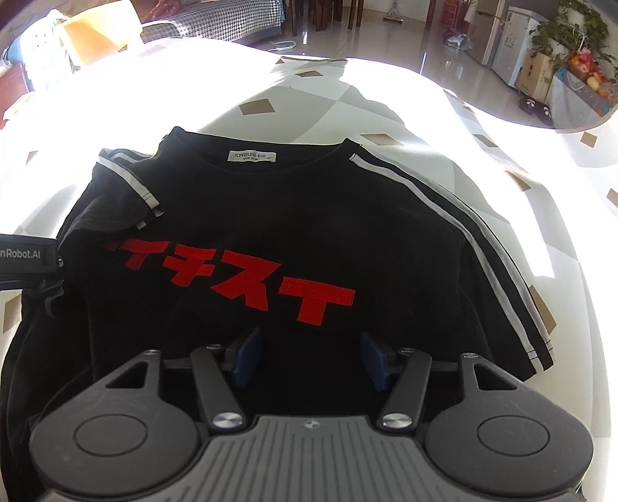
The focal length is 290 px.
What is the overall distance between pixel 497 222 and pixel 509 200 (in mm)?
50

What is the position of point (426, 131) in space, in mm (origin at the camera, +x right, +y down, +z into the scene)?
(164, -193, 350)

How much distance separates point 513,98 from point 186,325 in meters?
2.224

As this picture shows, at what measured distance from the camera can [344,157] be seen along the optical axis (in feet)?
0.770

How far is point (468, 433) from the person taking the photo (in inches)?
1.90

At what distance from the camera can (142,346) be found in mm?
147

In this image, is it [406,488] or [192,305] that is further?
[192,305]

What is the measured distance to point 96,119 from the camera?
1.105 feet

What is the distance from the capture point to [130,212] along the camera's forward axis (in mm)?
199

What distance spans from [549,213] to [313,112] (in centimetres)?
31.5

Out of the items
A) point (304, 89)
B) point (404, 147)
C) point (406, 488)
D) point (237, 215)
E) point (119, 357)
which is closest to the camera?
point (406, 488)

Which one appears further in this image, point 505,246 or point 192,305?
point 505,246

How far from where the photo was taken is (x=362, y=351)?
13.5cm

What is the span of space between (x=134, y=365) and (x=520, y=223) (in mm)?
309

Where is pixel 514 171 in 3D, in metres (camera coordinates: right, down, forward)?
(0.264, -0.125, 0.288)

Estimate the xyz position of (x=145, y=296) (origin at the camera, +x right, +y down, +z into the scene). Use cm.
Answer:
(-10.8, 1.8, 16.6)

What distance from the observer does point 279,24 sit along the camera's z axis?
1.369 m

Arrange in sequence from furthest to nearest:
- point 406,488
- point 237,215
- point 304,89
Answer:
point 304,89, point 237,215, point 406,488

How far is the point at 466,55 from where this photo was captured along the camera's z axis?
198.2 centimetres

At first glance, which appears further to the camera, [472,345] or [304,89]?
[304,89]

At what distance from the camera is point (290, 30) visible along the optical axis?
150.5cm

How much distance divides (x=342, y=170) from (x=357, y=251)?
8.1cm

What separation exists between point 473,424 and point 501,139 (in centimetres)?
56.0
